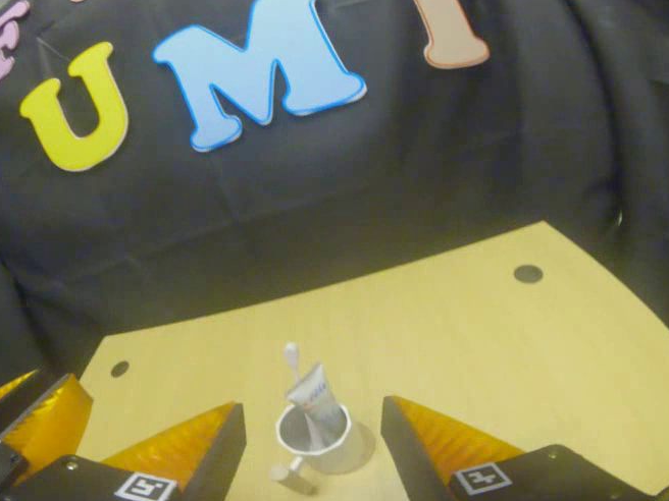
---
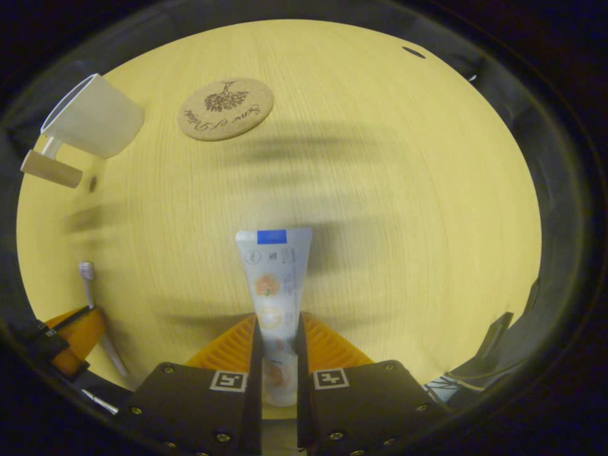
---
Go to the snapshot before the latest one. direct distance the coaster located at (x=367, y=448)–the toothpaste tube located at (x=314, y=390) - 15.1 centimeters.
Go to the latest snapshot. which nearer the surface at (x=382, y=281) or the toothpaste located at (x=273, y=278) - The toothpaste located at (x=273, y=278).
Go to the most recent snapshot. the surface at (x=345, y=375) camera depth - 6.3 centimeters.
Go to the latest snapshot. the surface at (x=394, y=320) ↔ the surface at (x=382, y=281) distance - 4.3 centimeters.
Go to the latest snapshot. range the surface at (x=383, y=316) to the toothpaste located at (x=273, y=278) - 10.7 centimeters.
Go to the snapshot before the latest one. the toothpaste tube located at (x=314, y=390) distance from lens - 24.4 centimeters.
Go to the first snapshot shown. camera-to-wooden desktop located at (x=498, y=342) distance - 39.0 centimeters.
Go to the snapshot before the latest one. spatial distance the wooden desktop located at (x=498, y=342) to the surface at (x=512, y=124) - 39.1 centimeters.
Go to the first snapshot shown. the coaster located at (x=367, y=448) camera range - 31.2 centimeters.
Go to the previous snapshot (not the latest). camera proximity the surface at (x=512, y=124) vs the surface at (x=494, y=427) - The surface at (x=494, y=427).
